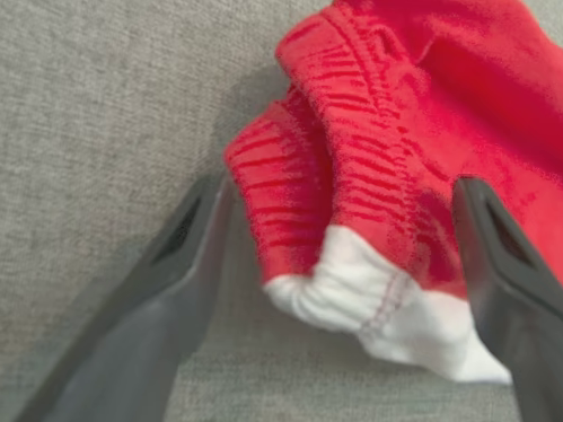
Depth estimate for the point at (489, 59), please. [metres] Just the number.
0.122

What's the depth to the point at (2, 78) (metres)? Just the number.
0.109

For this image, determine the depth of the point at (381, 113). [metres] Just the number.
0.112

